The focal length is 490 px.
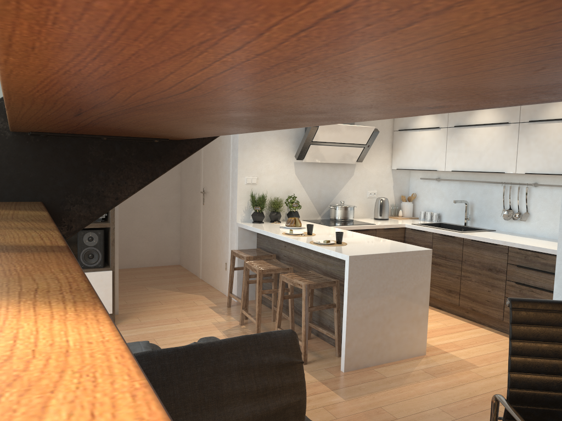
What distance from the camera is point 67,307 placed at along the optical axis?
0.87 feet

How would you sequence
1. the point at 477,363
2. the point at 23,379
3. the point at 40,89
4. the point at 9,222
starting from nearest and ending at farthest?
the point at 23,379, the point at 40,89, the point at 9,222, the point at 477,363

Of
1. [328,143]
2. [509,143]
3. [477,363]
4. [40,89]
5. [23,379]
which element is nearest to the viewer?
[23,379]

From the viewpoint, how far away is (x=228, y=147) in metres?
5.28

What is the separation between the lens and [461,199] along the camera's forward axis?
18.1 ft

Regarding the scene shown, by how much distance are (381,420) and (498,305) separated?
85.3 inches

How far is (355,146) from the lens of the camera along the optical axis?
5486 mm

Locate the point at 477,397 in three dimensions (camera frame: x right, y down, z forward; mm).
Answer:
(1279, 1218, 3163)

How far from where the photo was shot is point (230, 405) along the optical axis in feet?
4.21

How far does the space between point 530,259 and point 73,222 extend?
4.13 meters

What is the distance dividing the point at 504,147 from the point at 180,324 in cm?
347

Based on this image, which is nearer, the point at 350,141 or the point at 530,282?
the point at 530,282

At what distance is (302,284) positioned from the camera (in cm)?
362

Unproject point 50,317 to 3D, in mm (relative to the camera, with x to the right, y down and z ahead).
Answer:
(-117, 54, 246)

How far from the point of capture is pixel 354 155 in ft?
18.4

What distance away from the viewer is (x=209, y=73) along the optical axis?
238mm

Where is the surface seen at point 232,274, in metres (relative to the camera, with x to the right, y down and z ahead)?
(-0.49, 0.65, 4.92)

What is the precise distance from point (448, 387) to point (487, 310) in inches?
59.4

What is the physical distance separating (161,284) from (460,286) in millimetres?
3367

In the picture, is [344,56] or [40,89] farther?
[40,89]

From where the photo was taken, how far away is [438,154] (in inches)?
212

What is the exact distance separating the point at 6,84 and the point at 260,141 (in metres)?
4.93

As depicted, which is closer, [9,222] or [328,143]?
[9,222]
